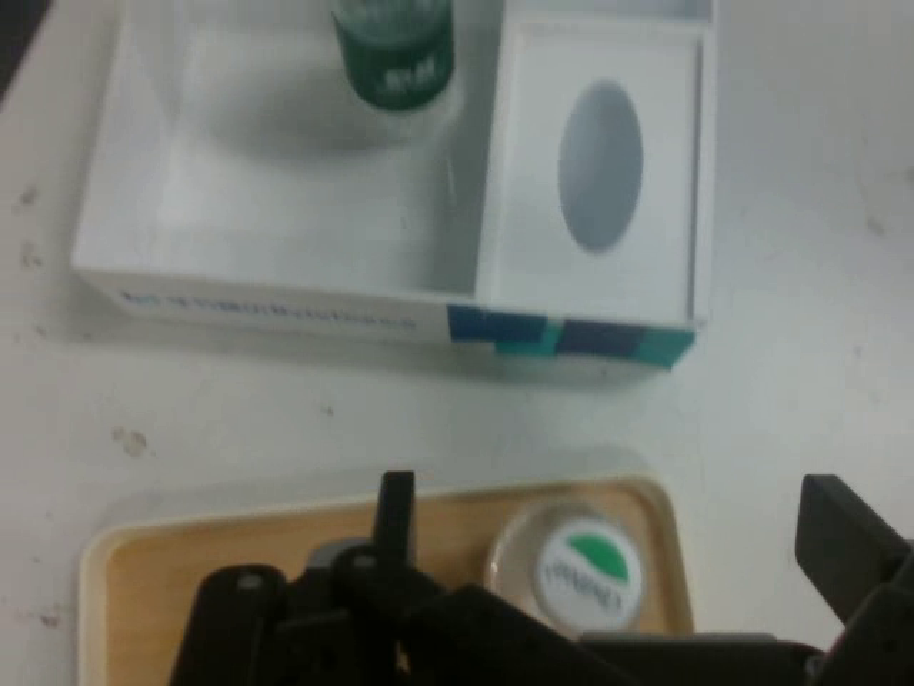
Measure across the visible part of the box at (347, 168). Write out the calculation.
Actual span ≈ 29.9 cm
Opposite edges: (95, 157), (712, 184)
Span in pixels = √((712 - 95)² + (184 - 157)²) = 618 px
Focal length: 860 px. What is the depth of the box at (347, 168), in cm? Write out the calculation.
Depth = focal length × actual span / span in pixels = 860 × 29.9 / 618 = 41.6 cm
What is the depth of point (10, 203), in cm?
50.1
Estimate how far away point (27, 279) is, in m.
0.490
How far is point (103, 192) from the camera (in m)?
0.427
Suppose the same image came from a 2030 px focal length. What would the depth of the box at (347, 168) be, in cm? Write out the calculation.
Depth = focal length × actual span / span in pixels = 2030 × 29.9 / 618 = 98.2 cm
